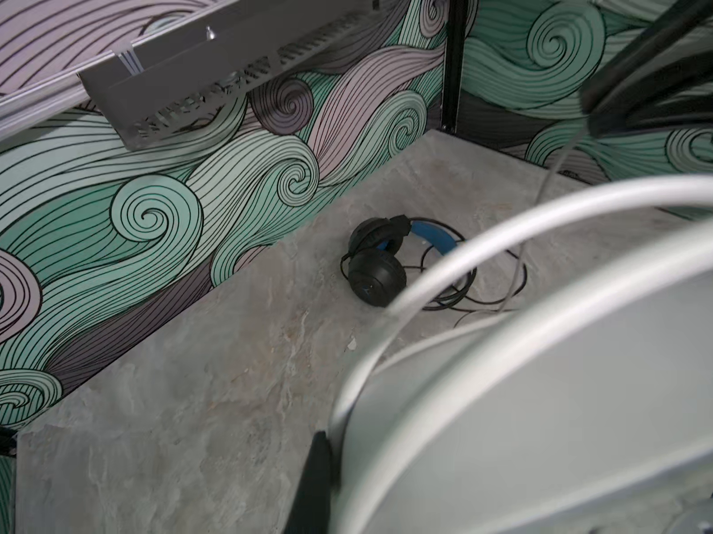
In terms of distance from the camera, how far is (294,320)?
557mm

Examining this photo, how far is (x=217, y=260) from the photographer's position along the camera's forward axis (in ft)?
2.098

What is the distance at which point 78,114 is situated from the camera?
1.279 feet

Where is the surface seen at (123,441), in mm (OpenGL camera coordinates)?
(-390, -272, -465)

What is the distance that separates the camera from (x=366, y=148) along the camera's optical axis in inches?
30.14

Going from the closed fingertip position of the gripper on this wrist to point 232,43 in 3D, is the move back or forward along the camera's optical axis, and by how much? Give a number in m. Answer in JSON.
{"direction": "forward", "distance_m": 0.245}

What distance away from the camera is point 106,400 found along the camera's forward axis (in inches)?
20.18

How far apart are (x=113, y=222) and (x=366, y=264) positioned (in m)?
0.432

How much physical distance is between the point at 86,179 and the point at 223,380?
367 mm

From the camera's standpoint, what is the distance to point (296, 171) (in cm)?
66.9

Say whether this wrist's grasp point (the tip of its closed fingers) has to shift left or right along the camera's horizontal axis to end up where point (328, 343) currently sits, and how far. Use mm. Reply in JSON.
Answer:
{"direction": "left", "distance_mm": 44}

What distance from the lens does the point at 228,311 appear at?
59.4 centimetres

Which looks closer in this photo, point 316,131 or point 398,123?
point 316,131

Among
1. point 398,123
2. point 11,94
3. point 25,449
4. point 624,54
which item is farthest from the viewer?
point 398,123

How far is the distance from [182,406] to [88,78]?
0.465 metres

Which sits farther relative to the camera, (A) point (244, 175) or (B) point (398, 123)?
(B) point (398, 123)

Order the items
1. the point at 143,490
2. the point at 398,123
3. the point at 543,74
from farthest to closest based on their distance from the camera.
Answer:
the point at 398,123, the point at 543,74, the point at 143,490

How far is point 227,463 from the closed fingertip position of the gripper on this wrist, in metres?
0.439

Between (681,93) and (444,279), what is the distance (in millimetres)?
135

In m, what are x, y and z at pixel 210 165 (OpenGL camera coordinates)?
(-0.273, 0.175, -0.541)

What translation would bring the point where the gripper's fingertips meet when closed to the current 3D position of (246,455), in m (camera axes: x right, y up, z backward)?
(-0.156, -0.210, -0.336)

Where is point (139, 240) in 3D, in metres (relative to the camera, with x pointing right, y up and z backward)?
(-0.396, 0.045, -0.518)

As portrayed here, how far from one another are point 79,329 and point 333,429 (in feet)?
2.206

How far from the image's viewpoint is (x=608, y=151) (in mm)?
662

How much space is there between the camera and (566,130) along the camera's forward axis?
69.7cm

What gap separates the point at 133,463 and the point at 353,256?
470 millimetres

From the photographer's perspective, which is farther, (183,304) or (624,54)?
(183,304)
